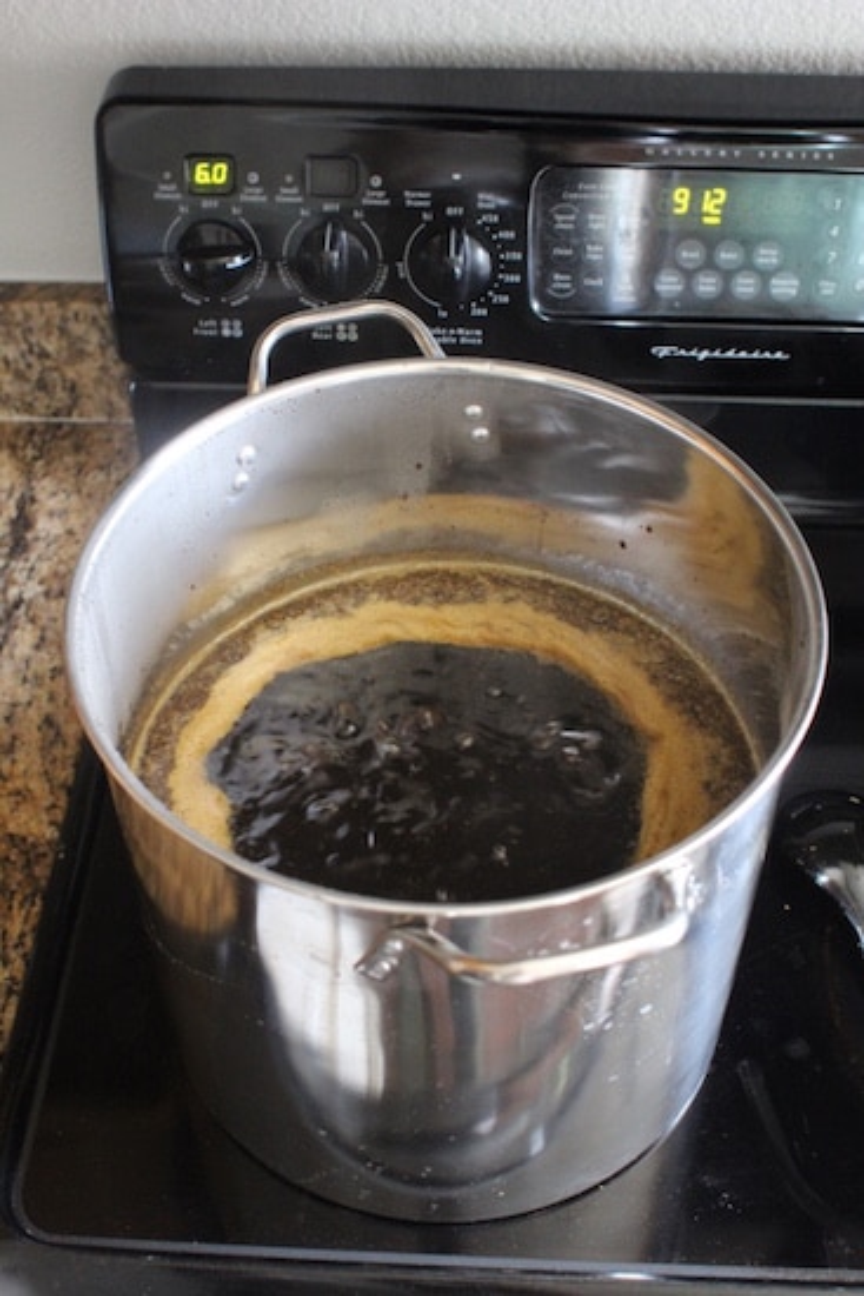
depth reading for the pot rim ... 1.3 m
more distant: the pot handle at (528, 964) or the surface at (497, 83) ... The surface at (497, 83)
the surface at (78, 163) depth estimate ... 1.5 m
